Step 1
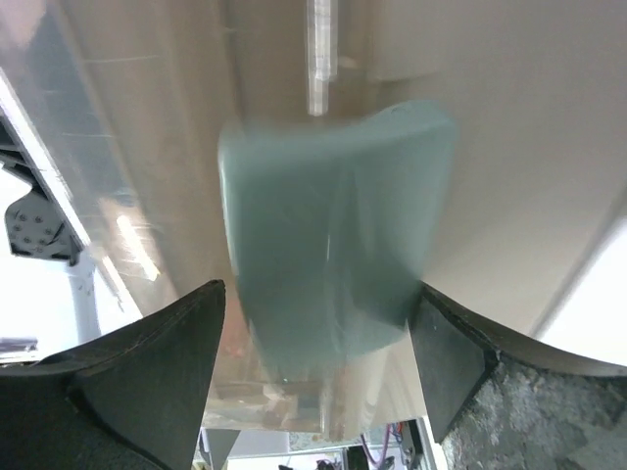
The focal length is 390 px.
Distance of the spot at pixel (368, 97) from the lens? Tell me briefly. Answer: Depth: 11.2 centimeters.
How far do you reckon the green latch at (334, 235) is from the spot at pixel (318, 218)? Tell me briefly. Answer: ~0.7 centimeters
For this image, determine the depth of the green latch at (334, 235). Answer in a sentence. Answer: Its depth is about 11.0 centimeters.
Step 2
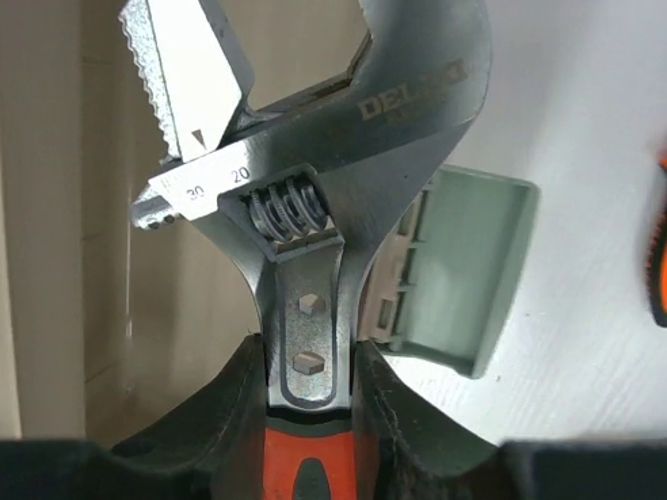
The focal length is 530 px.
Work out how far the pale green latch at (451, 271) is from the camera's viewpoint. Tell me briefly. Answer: Roughly 25.0 centimeters.
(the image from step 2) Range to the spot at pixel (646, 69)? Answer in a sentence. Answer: I'd say 28.8 centimeters.
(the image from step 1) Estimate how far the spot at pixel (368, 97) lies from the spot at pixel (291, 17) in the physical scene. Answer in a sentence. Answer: I'd say 3.0 centimeters.
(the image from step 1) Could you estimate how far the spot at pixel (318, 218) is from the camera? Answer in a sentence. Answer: Its depth is about 10.6 centimeters.
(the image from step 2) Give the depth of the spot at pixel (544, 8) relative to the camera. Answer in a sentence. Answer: Its depth is about 28.8 centimeters.
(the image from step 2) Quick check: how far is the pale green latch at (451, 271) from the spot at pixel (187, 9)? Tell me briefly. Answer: Roughly 17.9 centimeters in a straight line.
